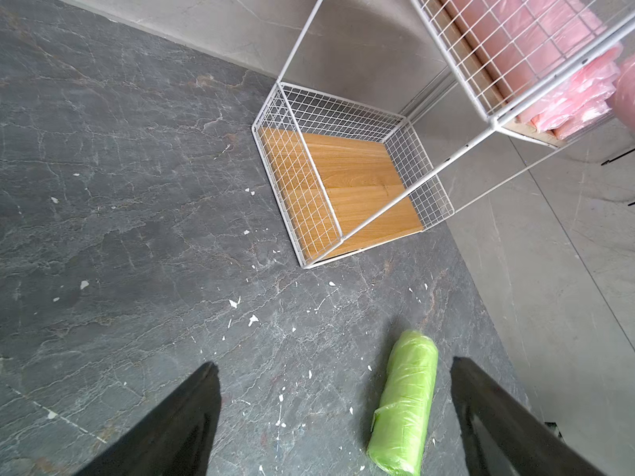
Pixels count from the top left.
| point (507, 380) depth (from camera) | 48 centimeters. |
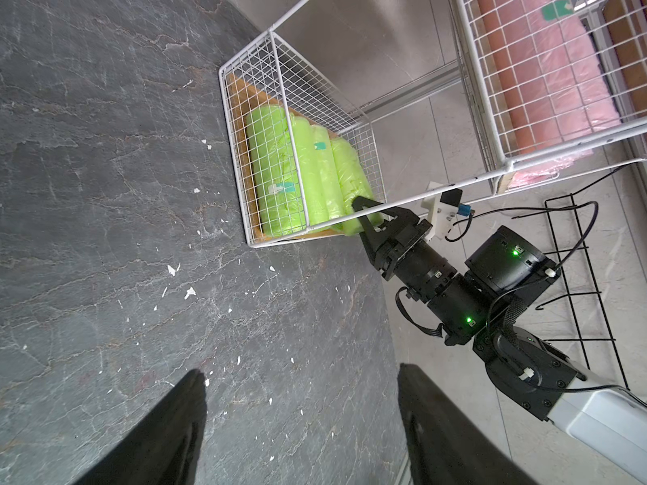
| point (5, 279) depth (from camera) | 13 centimeters. |
